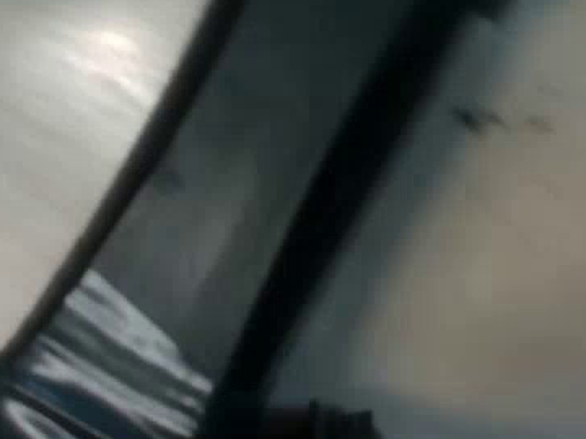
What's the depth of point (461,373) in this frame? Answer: 111 millimetres
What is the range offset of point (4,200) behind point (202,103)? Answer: 25 millimetres
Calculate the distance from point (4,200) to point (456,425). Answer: 59 millimetres
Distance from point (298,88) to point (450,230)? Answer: 27 millimetres
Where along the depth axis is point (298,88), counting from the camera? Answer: 91 millimetres
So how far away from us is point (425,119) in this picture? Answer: 106 millimetres
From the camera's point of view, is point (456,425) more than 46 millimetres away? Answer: yep
